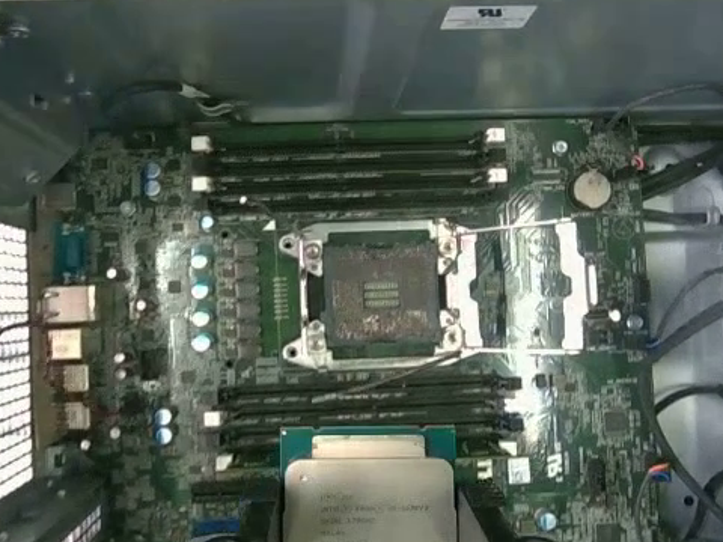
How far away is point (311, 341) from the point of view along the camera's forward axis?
0.30 m

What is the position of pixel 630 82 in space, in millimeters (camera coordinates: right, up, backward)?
(124, 88, -280)

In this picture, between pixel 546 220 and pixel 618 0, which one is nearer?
pixel 618 0

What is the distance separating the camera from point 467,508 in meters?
0.13

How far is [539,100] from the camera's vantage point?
0.989 ft

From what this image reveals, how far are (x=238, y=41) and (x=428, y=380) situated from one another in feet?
0.62

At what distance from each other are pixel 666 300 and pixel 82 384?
0.32 m

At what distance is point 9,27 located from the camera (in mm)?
172

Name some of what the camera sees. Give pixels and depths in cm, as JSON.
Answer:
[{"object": "motherboard", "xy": [157, 313], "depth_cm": 30.3}, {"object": "cpu", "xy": [369, 532], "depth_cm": 14.4}, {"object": "socket", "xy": [381, 297], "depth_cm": 31.0}]

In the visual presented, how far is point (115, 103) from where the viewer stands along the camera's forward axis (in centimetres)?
26.3

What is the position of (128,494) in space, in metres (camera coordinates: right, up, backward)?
(-0.119, -0.114, -0.297)

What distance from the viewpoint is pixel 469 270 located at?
0.31 meters

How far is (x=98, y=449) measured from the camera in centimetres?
29.5

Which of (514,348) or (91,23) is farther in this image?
(514,348)

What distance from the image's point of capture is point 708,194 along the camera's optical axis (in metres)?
0.35

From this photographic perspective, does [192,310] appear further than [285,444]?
Yes

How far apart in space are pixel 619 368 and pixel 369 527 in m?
0.22

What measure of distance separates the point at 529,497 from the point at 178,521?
0.18 meters
